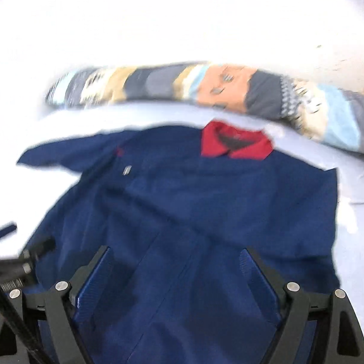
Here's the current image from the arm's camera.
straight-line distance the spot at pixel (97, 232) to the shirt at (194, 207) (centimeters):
15.2
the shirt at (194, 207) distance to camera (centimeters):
27.3
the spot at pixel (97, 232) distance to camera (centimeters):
24.1
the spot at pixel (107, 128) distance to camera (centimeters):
51.7
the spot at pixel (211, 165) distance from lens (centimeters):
34.5
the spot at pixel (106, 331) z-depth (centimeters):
14.1
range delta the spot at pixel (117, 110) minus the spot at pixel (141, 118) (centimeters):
8.5
